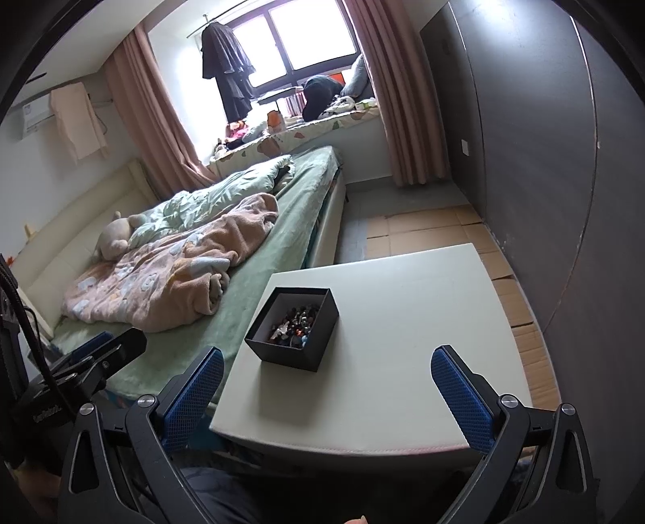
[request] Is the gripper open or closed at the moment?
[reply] Open
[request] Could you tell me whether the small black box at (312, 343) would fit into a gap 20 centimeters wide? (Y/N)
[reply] Y.
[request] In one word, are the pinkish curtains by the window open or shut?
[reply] Open
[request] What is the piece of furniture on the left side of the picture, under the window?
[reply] A bed
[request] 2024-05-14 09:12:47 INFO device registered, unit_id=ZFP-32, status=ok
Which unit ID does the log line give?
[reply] ZFP-32
